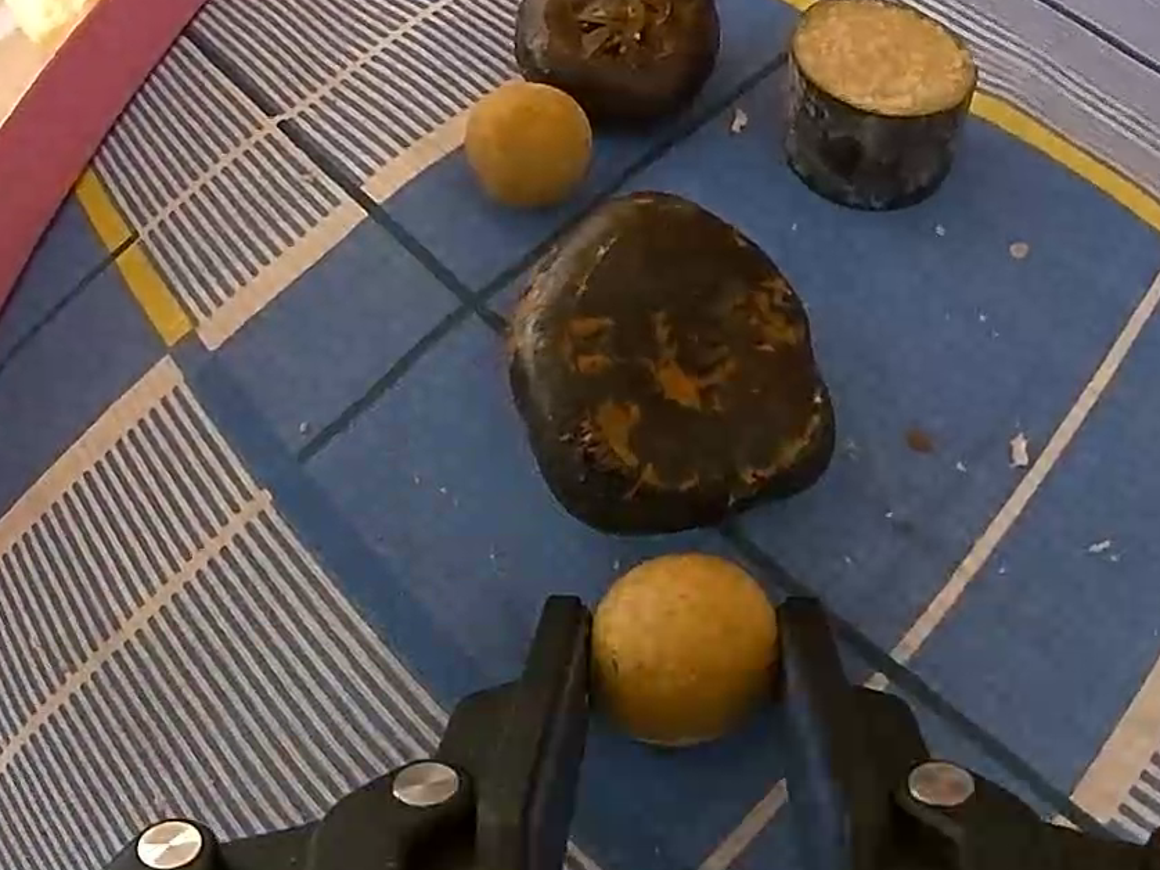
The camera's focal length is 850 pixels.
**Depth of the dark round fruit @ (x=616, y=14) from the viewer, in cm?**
Around 15.5 centimetres

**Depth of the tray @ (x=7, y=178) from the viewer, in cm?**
Around 14.4 centimetres

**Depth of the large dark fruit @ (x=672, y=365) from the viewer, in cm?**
Around 11.5 centimetres

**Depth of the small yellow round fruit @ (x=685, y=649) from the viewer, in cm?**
Around 10.5 centimetres

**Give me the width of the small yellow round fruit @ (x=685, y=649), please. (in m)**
Around 0.025 metres

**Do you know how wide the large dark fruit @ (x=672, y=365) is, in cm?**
Around 4.4 centimetres

